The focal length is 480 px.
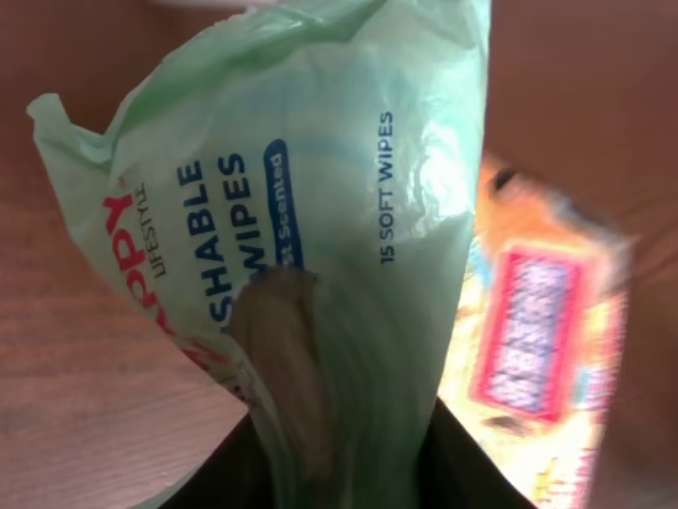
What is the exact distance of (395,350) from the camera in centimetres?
7.6

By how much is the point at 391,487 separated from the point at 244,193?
52mm

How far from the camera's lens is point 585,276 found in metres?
0.233

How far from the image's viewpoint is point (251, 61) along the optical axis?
0.259 feet

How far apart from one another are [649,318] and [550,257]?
187mm

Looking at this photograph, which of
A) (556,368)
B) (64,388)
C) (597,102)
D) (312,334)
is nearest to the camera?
(312,334)

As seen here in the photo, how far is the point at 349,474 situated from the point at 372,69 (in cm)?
6.5

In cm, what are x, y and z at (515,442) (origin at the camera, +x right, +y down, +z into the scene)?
(8.5, 9.1, 22.8)

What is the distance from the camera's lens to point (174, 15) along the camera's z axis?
0.810ft

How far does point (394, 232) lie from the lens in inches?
3.04

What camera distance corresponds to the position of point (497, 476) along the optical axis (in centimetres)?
6.2

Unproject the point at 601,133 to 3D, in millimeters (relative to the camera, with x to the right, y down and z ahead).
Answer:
(204, -94, 365)

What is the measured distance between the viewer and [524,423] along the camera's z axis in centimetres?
22.9

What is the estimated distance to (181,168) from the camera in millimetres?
77

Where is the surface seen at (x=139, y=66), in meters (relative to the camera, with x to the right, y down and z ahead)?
(-0.101, -0.095, 0.237)

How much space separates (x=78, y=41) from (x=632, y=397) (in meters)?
0.419

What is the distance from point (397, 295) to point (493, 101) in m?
0.289

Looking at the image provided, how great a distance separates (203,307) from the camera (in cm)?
7.7

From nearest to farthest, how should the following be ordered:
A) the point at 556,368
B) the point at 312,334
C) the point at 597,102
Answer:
the point at 312,334
the point at 556,368
the point at 597,102

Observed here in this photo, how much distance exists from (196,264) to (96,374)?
172 millimetres

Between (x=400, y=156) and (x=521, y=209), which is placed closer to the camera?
(x=400, y=156)

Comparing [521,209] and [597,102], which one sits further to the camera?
[597,102]
